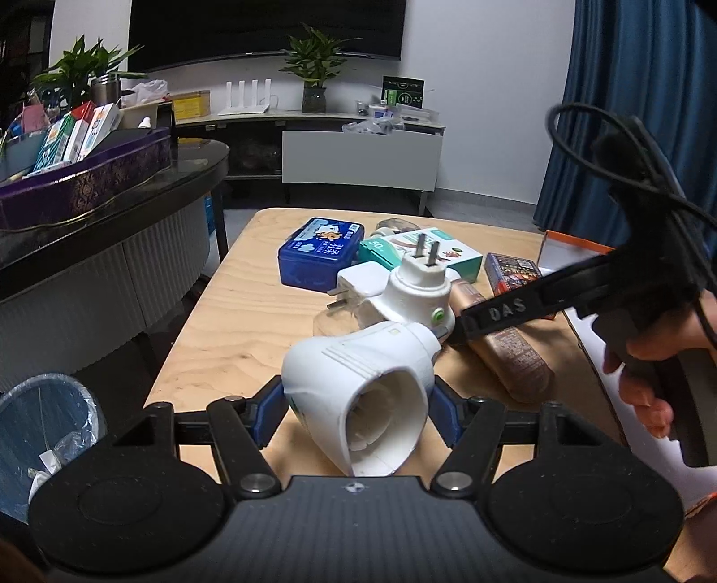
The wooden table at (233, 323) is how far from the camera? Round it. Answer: I'd say 10 inches.
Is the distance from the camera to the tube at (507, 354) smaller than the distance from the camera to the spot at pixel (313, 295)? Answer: yes
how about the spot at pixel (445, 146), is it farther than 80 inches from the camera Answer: no
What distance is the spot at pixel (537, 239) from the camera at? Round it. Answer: About 17 inches from the camera.
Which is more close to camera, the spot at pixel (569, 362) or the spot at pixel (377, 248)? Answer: It looks like the spot at pixel (569, 362) is nearer.
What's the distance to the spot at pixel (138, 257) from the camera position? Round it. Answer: Approximately 15 inches.
